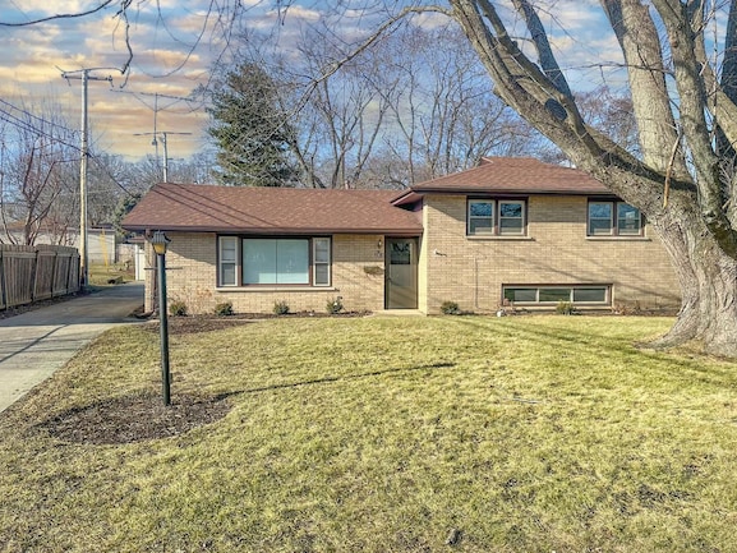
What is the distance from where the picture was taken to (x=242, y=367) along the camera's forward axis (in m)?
7.55

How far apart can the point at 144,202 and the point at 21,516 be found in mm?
13143

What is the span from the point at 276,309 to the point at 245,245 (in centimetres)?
205

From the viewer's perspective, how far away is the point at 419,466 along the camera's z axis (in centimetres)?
395

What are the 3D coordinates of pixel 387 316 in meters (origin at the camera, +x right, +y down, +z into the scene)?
(0.52, 1.07, 14.34)

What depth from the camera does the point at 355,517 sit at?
3184 millimetres

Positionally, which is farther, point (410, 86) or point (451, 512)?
point (410, 86)

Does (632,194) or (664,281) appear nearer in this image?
(632,194)

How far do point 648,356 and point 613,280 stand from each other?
767 cm

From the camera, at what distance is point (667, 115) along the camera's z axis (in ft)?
27.2

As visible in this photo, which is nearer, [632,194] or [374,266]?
[632,194]

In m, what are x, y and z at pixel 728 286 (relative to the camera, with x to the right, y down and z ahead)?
(5.35, 0.15, 7.76)

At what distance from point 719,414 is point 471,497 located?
3309 mm

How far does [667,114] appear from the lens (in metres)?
8.31

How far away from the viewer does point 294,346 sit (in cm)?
924

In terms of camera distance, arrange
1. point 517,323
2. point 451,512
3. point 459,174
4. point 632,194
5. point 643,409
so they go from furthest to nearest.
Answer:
point 459,174 → point 517,323 → point 632,194 → point 643,409 → point 451,512

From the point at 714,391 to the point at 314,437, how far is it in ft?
15.3

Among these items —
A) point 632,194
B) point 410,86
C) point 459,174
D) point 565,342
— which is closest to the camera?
point 632,194

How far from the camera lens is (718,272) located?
782cm

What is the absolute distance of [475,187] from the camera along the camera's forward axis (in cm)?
1404

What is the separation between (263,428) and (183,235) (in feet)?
35.5

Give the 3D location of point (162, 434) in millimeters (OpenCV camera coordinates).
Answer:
(-1813, 1397, 4702)

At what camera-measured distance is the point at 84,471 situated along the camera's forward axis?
12.8 ft
